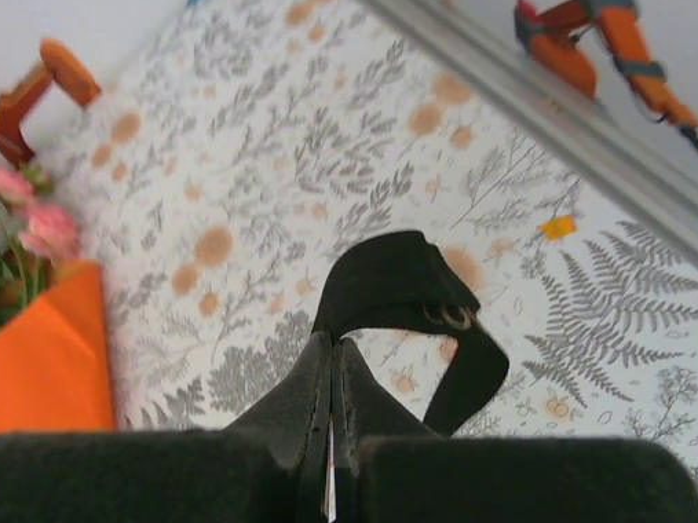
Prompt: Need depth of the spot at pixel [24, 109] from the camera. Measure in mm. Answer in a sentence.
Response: In camera coordinates, the spot at pixel [24, 109] has a depth of 600 mm.

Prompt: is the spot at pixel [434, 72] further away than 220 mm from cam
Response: yep

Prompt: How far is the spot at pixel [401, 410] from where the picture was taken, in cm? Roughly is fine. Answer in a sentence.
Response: The camera sees the spot at pixel [401, 410] at a depth of 9 cm.

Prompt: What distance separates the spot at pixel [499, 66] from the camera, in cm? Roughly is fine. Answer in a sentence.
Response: The estimated depth of the spot at pixel [499, 66] from the camera is 48 cm.

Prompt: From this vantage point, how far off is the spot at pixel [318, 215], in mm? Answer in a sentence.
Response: The estimated depth of the spot at pixel [318, 215] from the camera is 474 mm.

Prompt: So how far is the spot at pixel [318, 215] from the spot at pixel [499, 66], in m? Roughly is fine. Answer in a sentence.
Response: The segment joining the spot at pixel [318, 215] and the spot at pixel [499, 66] has a length of 0.20 m.

